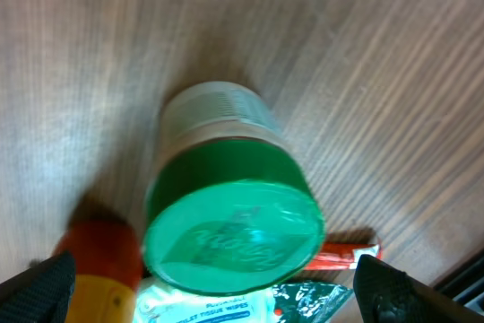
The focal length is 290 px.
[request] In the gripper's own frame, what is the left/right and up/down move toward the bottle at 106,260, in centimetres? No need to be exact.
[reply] Go 7 cm left and 6 cm down.
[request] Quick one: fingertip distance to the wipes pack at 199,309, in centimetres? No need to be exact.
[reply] Distance is 16 cm.
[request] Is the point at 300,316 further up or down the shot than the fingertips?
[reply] The point at 300,316 is further down in the shot.
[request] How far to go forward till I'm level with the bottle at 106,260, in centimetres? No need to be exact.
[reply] It's 6 cm.
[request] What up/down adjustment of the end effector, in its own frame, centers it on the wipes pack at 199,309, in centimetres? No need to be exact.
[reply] It's 13 cm down.
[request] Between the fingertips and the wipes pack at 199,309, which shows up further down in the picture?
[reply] In the picture, the wipes pack at 199,309 appears further down.
